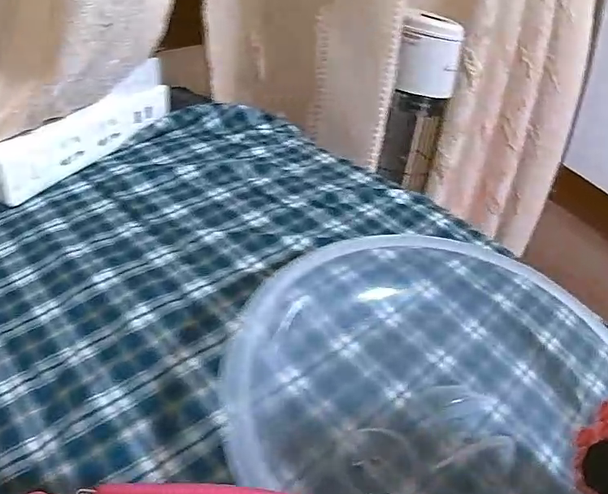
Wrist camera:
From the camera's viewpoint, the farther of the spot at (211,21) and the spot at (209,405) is the spot at (211,21).
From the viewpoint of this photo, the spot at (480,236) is 0.367m away.
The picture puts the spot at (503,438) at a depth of 0.224m.
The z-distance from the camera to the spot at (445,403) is 0.236m.
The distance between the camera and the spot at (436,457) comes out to 0.209m.
